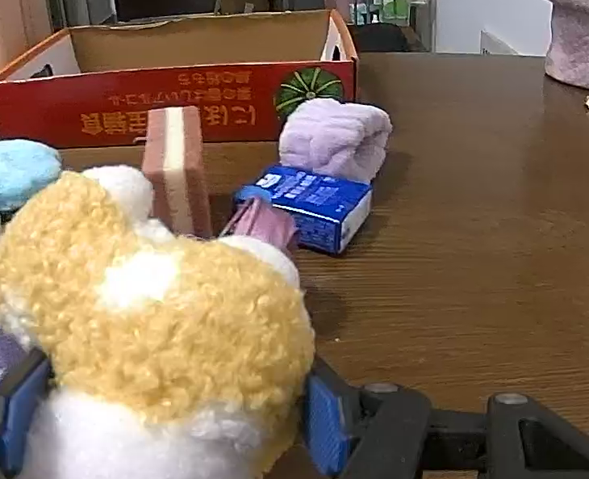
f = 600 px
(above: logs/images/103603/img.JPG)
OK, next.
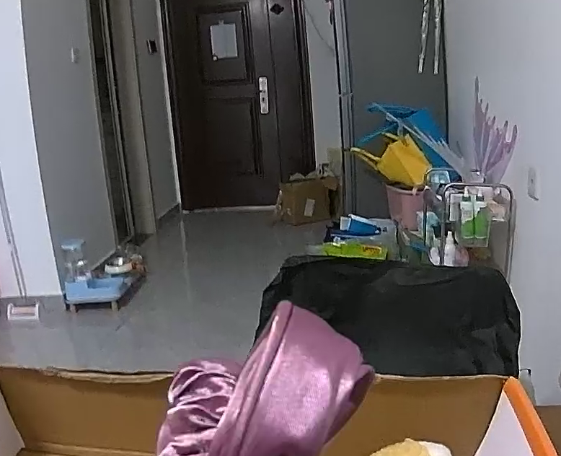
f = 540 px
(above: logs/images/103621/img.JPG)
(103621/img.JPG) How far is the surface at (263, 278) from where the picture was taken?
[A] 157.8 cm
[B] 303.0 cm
[B]

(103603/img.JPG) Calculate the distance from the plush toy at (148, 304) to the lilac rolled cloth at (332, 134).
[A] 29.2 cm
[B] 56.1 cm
[A]

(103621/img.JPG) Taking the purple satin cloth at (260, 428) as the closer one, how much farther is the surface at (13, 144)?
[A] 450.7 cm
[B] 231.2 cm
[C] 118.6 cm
[B]

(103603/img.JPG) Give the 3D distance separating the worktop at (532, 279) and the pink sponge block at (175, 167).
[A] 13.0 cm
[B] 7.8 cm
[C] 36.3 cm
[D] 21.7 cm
[D]

